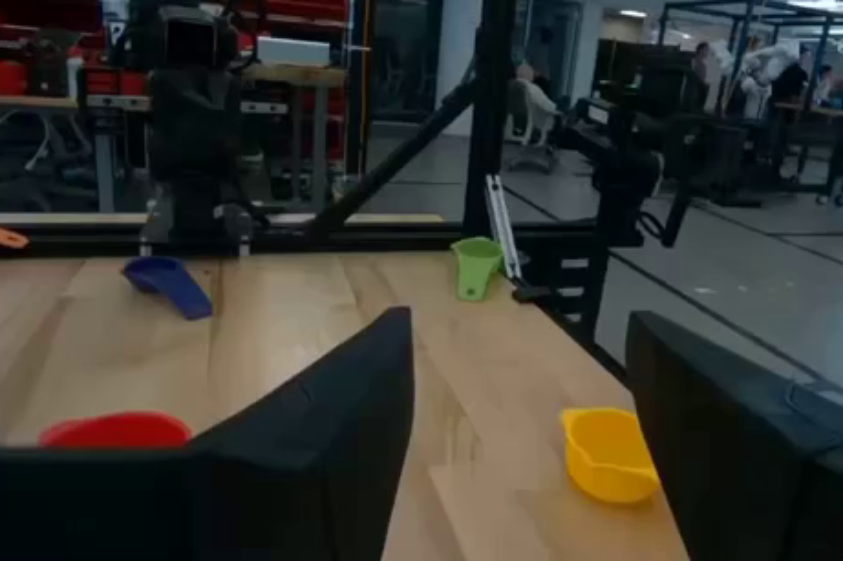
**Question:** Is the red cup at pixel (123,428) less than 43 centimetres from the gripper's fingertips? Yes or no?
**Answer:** Yes

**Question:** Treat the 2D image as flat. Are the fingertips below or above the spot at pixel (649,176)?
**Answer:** Below

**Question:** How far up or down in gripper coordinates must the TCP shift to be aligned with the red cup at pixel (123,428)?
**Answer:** 15.9 centimetres down

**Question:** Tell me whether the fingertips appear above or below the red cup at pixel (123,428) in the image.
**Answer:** Above

